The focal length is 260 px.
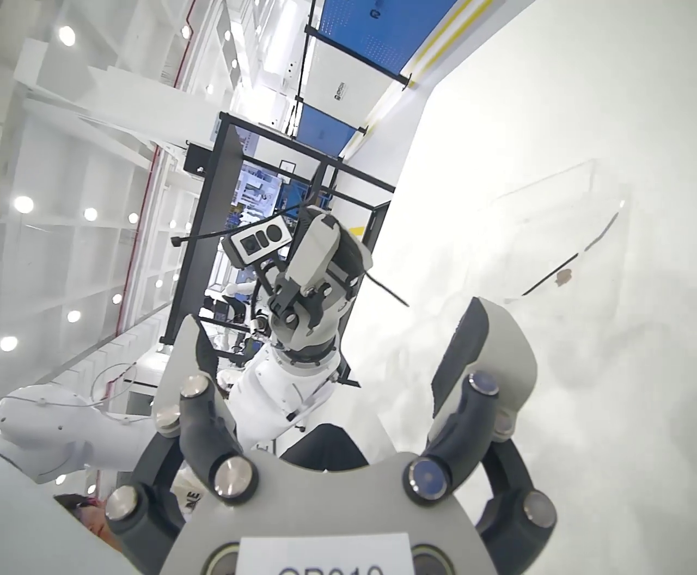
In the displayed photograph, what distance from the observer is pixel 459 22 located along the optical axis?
2009 mm

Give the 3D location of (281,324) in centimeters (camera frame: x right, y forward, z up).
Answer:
(-4.4, 20.6, -3.1)

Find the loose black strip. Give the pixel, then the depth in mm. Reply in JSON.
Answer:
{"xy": [604, 233], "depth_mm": 171}

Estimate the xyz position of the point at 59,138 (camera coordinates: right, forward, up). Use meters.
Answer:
(-2.869, 2.516, 1.546)

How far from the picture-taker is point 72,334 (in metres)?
3.402

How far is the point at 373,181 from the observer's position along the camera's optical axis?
103.1 centimetres

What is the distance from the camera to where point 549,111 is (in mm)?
243

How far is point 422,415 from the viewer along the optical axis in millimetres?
296

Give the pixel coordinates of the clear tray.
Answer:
[545,191]

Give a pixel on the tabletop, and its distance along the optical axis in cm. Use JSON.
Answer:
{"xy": [545, 109], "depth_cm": 25.0}

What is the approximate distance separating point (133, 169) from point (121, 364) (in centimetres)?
280.3

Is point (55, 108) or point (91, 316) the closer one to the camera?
point (55, 108)

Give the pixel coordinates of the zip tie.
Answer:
(389,293)

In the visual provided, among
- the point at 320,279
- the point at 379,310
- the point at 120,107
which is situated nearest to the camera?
the point at 320,279

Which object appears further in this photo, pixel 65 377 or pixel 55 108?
pixel 65 377

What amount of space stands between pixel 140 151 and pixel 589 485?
198.11 inches

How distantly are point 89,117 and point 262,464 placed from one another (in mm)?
4089

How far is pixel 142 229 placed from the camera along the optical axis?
3.785 m

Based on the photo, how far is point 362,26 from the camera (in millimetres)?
2423

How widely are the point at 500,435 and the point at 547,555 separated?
166 millimetres

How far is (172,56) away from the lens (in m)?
3.465
